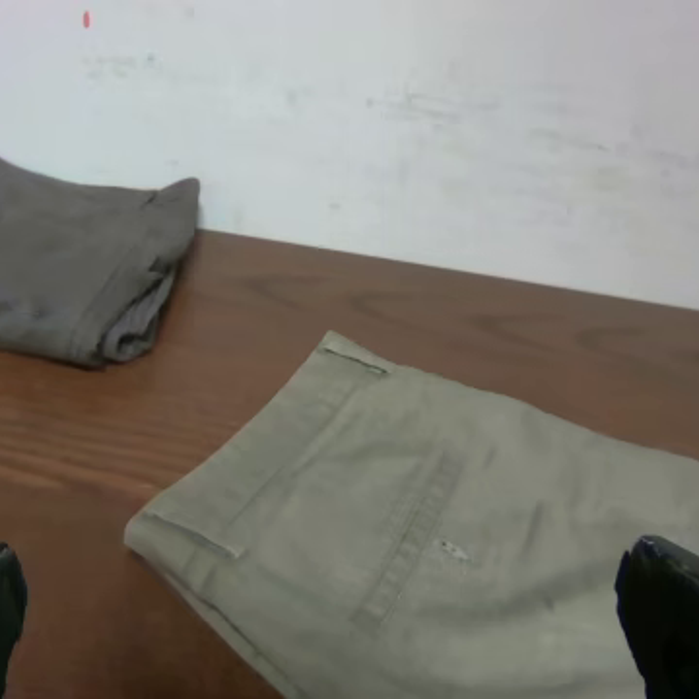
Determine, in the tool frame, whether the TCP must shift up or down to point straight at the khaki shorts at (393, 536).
Down.
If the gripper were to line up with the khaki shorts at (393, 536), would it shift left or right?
Right.
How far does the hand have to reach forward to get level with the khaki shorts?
17.4 centimeters.
